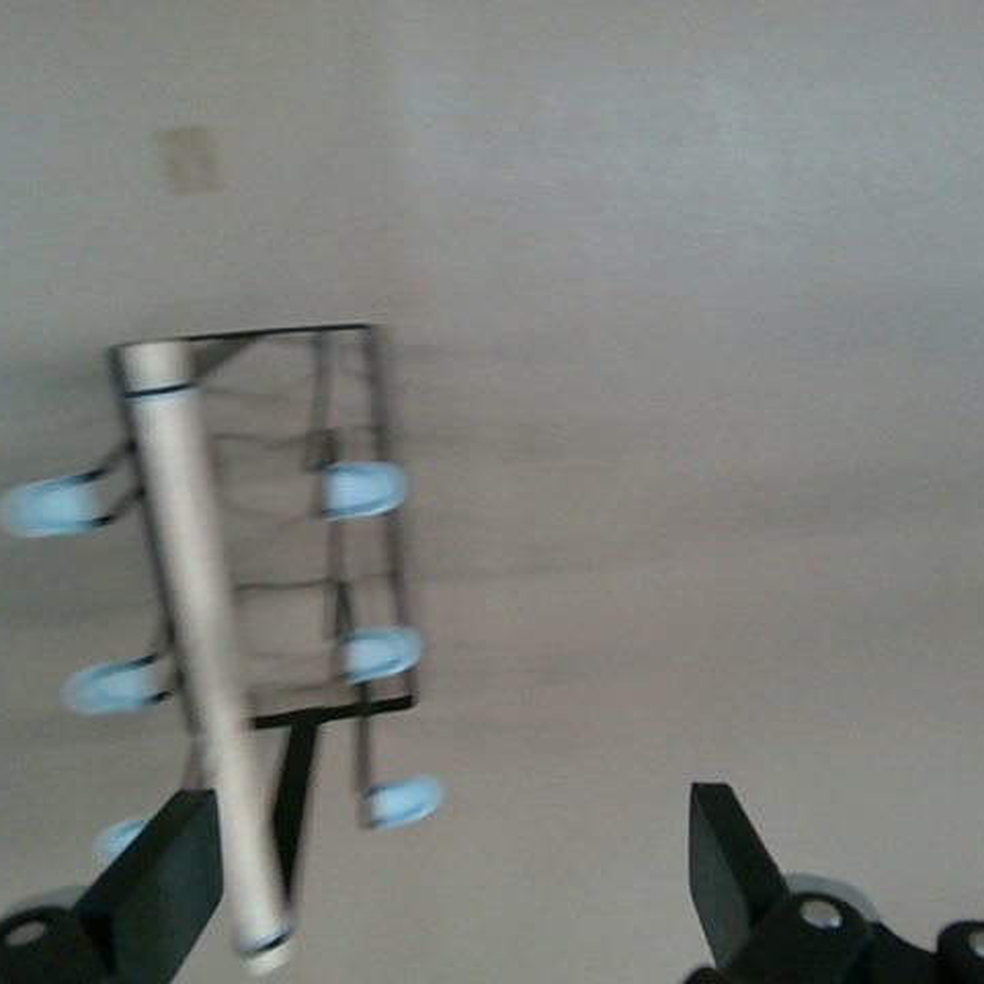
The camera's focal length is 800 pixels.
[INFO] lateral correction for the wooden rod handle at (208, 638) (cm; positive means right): -9.4
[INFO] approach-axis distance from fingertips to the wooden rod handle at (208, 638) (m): 0.112
